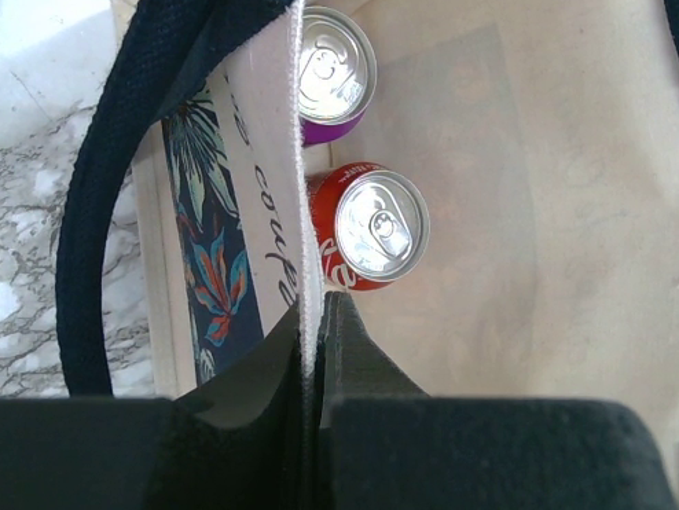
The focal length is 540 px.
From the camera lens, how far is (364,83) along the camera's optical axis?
0.26 meters

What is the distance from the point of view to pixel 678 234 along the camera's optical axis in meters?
0.21

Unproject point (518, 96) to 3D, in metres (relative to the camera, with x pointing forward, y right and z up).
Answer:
(0.249, 0.084, 0.074)

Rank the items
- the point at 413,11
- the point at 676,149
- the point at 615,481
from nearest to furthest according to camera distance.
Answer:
the point at 615,481, the point at 676,149, the point at 413,11

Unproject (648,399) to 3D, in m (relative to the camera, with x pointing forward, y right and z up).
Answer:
(0.228, 0.132, -0.062)

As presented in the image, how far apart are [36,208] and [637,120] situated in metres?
0.30

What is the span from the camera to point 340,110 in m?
0.25

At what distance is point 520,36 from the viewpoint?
23.5 centimetres

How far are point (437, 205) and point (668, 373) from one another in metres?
0.14

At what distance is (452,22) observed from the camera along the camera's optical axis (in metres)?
0.26

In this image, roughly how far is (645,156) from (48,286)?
0.30 meters

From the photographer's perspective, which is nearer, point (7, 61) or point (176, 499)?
point (176, 499)

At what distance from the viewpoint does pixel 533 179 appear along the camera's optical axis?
25.8cm

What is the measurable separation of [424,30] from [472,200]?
0.299 feet

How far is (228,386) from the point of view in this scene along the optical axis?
0.08 meters

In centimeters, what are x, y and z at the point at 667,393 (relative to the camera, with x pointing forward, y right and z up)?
(22.2, 13.6, -5.8)

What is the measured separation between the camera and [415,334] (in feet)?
1.09

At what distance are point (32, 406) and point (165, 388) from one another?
312mm

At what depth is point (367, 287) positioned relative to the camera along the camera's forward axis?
0.885ft

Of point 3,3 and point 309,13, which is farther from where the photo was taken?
point 3,3

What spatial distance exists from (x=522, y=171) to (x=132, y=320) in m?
0.23

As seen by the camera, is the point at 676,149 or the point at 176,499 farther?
the point at 676,149

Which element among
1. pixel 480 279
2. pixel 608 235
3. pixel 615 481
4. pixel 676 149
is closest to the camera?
pixel 615 481
